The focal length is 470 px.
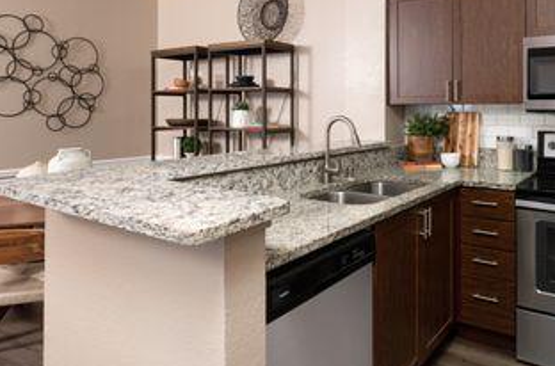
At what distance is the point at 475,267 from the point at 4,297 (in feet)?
7.57

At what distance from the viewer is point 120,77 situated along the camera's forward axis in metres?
4.90

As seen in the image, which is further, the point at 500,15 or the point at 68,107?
the point at 68,107

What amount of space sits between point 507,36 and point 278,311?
2233 millimetres

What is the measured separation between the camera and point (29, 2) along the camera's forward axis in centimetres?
422

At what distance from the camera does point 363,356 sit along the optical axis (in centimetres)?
176

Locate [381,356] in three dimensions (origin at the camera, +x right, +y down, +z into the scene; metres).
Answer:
(0.42, 0.68, 1.90)

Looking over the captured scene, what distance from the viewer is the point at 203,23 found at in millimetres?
4715

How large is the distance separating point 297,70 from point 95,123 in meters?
2.04

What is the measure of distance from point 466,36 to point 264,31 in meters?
1.99

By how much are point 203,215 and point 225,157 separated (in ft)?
4.61

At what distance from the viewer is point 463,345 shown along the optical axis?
257 cm

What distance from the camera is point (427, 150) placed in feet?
10.3

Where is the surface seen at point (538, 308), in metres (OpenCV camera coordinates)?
(1.31, 0.63, 2.24)

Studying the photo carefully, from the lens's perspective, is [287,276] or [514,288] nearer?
[287,276]

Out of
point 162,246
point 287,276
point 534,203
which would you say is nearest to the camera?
point 162,246

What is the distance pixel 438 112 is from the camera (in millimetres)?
3236

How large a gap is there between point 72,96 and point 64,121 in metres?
0.24

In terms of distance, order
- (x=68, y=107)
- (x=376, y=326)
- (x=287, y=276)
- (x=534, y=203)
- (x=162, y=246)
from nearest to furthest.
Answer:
(x=162, y=246) < (x=287, y=276) < (x=376, y=326) < (x=534, y=203) < (x=68, y=107)

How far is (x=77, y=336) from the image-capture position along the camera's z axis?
144cm

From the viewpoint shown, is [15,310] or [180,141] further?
[180,141]

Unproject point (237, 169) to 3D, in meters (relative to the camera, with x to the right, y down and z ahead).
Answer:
(-0.15, -0.06, 2.03)

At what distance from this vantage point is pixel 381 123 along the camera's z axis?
3.22 meters
